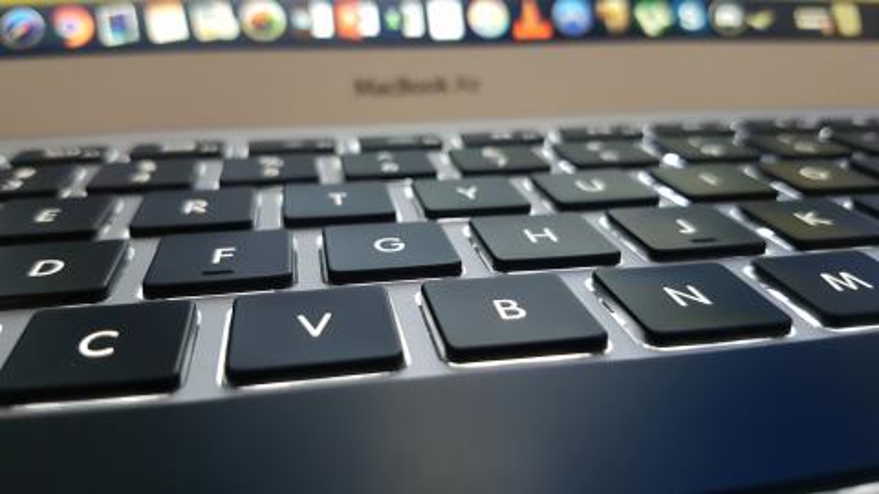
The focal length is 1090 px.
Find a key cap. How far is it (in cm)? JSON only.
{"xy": [693, 304], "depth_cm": 10.8}
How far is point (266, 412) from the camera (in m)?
0.09
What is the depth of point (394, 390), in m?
0.10
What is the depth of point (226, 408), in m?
0.09
